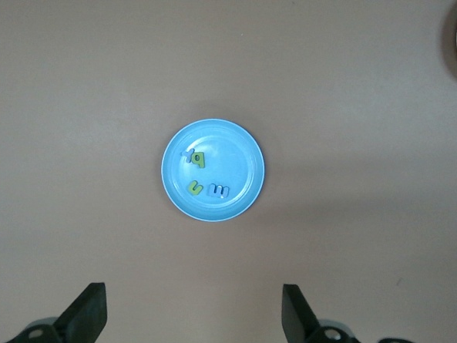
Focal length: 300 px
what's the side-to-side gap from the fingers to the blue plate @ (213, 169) Right 0.010 m.
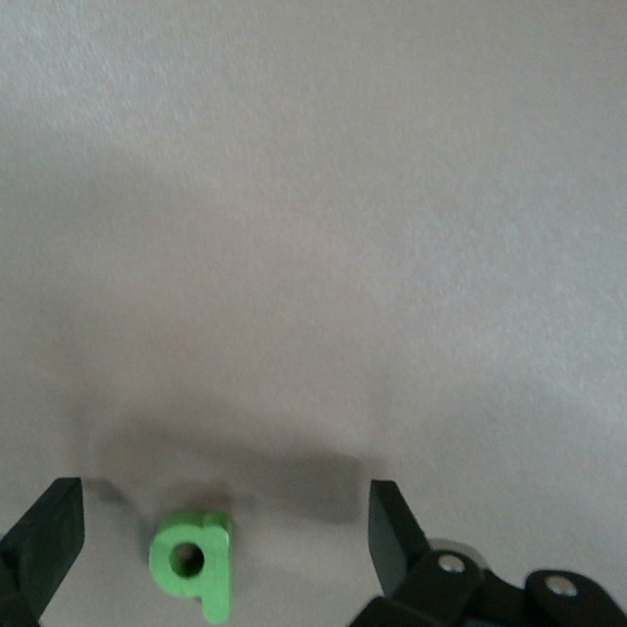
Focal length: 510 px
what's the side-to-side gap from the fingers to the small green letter Left 0.010 m.
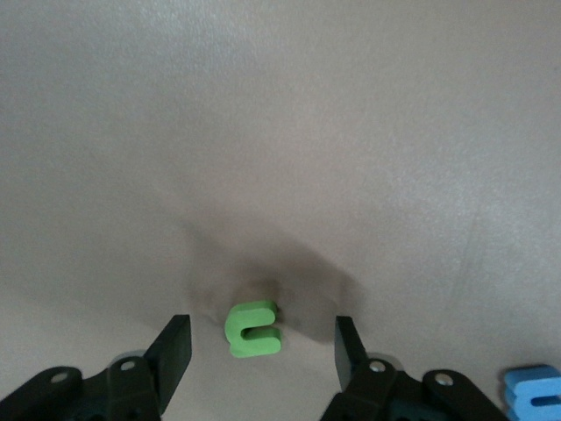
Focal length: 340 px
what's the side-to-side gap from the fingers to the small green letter Left 0.004 m.
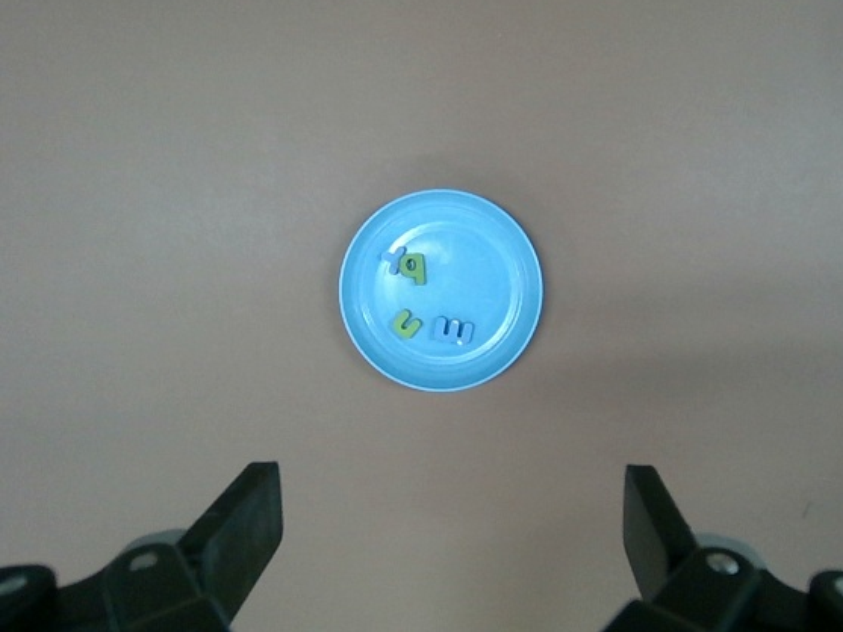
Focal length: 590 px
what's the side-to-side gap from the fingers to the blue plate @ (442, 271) Left 0.038 m.
